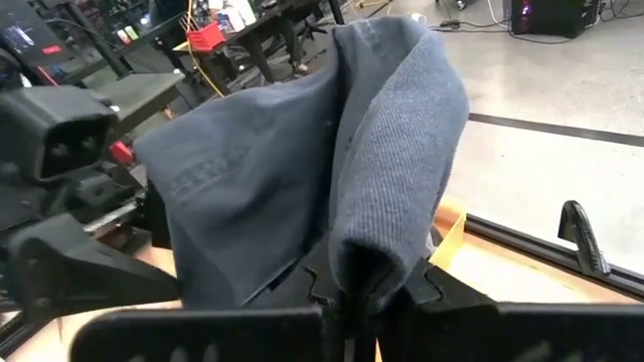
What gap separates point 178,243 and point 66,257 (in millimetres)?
58

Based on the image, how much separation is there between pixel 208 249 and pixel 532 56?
2.759 metres

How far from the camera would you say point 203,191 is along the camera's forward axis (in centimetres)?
15.8

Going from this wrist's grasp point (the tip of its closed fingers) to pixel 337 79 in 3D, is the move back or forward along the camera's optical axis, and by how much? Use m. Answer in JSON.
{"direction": "forward", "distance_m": 0.035}

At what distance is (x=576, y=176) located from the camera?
1473 millimetres

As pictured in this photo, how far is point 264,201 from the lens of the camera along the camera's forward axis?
0.161m

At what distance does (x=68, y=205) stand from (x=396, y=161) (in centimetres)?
22.4

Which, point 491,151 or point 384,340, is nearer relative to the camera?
point 384,340

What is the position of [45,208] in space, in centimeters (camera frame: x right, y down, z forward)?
(-17.0, 1.6, 19.4)

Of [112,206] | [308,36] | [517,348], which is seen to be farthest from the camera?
[308,36]

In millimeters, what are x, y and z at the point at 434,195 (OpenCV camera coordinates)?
(26, 3, 80)

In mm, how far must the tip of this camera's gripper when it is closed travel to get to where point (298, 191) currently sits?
59

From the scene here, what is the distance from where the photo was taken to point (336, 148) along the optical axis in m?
0.153

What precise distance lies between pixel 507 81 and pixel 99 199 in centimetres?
248.3

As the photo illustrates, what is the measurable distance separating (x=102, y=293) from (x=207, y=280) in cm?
6.4

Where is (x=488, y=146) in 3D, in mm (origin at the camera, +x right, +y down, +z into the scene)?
(897, -199, 1811)

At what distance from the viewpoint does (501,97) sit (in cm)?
208.8

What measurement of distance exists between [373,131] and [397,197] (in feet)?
0.065

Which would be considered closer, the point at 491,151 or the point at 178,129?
the point at 178,129

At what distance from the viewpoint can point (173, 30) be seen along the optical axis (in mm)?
3473

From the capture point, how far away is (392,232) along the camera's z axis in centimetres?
6.9

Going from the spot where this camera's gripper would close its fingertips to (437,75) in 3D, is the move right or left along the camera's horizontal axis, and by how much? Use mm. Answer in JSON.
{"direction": "right", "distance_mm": 21}

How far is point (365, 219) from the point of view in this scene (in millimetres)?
71

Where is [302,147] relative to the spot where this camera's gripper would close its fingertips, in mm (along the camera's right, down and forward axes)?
(-22, -35, 47)

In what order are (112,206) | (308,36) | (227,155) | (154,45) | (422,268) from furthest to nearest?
(308,36) → (154,45) → (112,206) → (227,155) → (422,268)

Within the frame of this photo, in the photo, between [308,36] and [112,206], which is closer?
[112,206]

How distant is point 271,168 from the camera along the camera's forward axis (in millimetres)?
157
